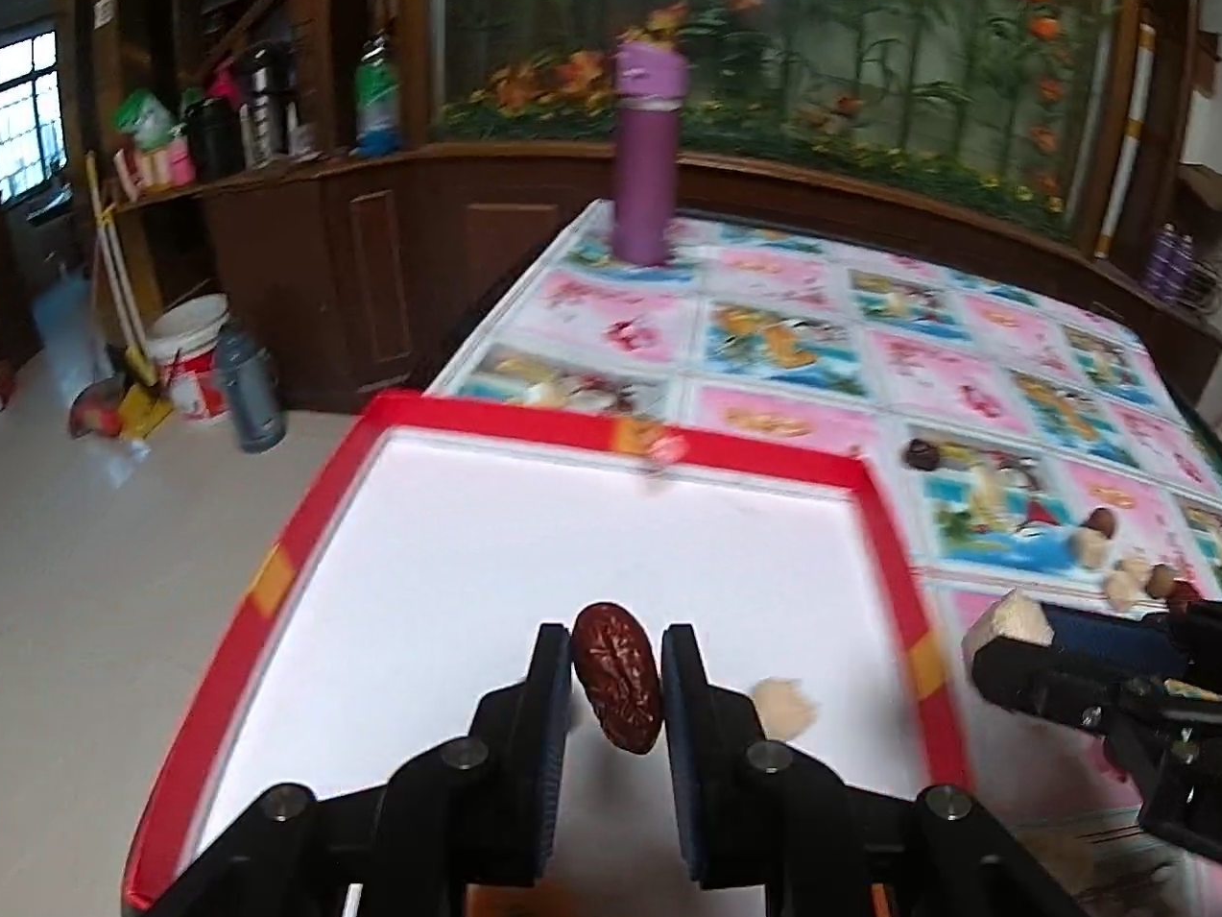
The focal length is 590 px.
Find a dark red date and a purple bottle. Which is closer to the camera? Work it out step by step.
Dark red date: at (614, 663), depth ≈ 11.4 cm
Purple bottle: at (652, 73), depth ≈ 41.9 cm
Depths: 11.4 < 41.9
Closer to the camera: dark red date
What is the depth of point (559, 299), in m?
0.460
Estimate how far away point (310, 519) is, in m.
0.227
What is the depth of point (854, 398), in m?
0.386
